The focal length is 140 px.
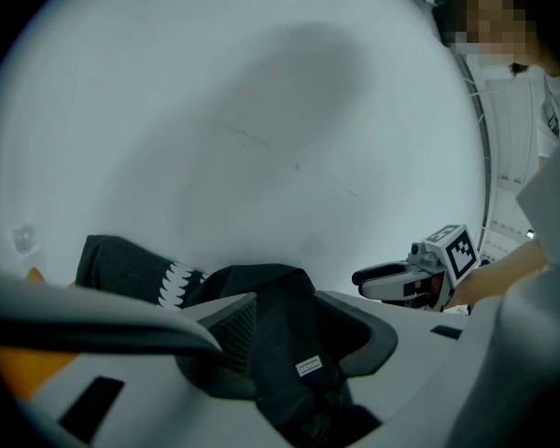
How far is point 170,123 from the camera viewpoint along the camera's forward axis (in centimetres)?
16.9

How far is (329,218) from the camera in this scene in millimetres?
304

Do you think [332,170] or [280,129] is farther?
[332,170]

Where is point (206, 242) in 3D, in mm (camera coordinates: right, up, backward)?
(-140, -35, -252)

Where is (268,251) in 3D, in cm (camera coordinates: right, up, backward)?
(-2.5, -5.8, -29.1)

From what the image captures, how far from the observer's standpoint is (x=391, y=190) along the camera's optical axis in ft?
1.090

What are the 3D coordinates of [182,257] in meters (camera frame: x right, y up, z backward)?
(-0.196, -0.066, -0.247)

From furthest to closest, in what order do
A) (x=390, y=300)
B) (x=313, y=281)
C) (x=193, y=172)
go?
(x=313, y=281) > (x=193, y=172) > (x=390, y=300)

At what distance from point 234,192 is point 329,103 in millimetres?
259

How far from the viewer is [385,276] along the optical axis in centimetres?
16.2

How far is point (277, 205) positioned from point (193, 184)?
155 millimetres

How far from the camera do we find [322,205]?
0.289 m

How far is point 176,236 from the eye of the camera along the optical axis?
0.233 m

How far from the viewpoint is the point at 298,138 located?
9.23 inches

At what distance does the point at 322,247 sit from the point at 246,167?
0.788 ft

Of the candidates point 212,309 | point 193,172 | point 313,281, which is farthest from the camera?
point 313,281

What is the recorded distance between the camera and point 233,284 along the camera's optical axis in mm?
159

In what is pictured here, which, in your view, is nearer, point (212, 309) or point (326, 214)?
point (212, 309)

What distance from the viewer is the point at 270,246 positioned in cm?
28.9

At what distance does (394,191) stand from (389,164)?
0.271 feet

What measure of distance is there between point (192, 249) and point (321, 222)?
27.3 centimetres

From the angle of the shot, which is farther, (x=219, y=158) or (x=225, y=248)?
(x=225, y=248)

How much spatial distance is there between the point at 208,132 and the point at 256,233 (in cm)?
20.0
